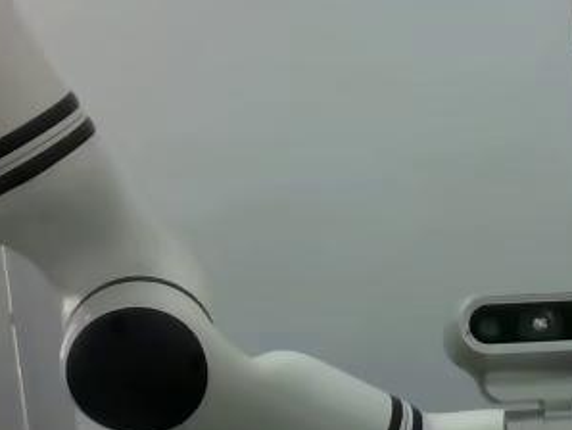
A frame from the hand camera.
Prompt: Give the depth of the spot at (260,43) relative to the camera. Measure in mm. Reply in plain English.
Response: Relative to the camera, the spot at (260,43) sits at a depth of 830 millimeters.

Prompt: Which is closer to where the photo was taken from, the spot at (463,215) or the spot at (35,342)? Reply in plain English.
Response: Of the two, the spot at (463,215) and the spot at (35,342), the one nearest the camera is the spot at (463,215).

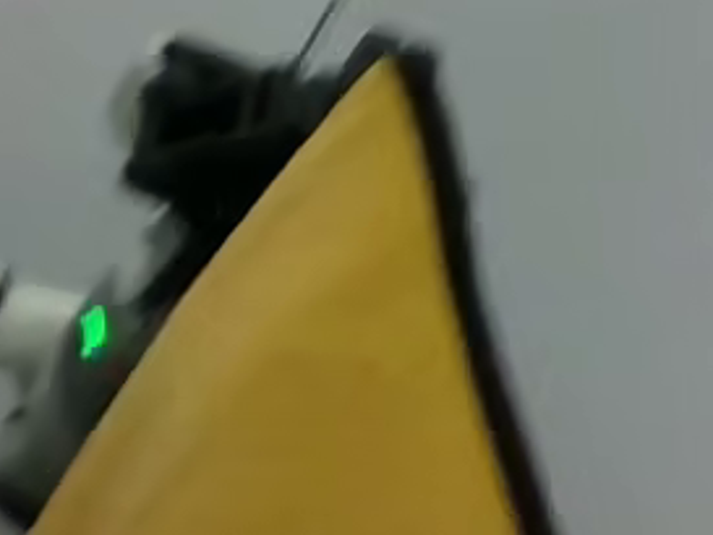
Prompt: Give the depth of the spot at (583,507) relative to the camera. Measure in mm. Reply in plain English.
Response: Relative to the camera, the spot at (583,507) sits at a depth of 894 millimeters.

